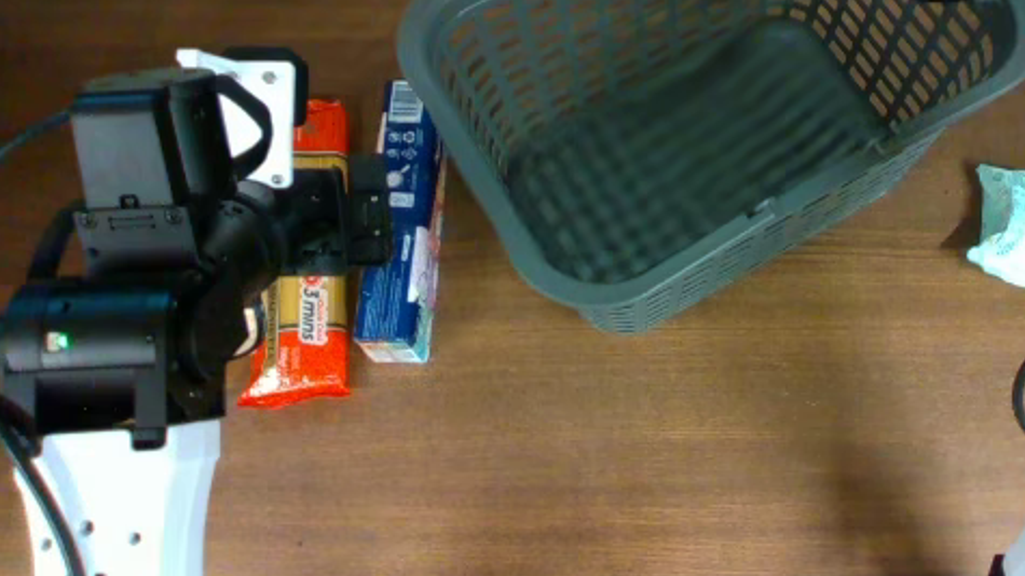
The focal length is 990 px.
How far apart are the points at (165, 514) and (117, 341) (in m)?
0.070
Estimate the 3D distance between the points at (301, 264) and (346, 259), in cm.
2.6
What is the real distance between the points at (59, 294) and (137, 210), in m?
0.051
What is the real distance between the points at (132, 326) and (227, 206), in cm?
13.6
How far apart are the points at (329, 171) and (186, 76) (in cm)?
11.5
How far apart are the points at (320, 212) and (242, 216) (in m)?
0.061
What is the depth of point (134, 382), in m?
0.384
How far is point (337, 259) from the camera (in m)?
0.569
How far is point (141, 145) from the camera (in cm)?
42.2
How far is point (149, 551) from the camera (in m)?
0.380
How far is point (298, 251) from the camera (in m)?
0.567
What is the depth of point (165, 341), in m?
0.386
